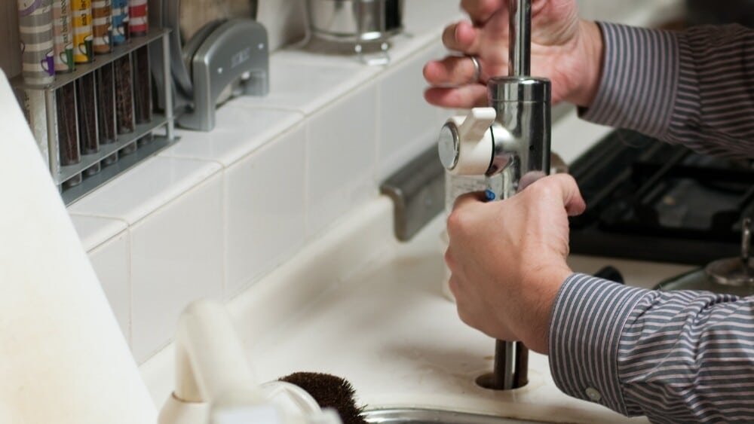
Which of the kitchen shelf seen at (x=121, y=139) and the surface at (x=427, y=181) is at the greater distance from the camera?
The surface at (x=427, y=181) sits farther back.
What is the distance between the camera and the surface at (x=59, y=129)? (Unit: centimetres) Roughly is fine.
I'd estimate 137 cm.
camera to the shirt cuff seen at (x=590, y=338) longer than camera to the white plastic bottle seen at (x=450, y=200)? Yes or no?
No.
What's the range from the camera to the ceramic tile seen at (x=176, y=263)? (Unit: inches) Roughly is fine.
Maybe 56 in.
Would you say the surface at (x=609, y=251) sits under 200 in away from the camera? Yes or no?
Yes.
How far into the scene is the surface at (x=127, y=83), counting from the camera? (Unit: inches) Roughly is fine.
About 57 in.
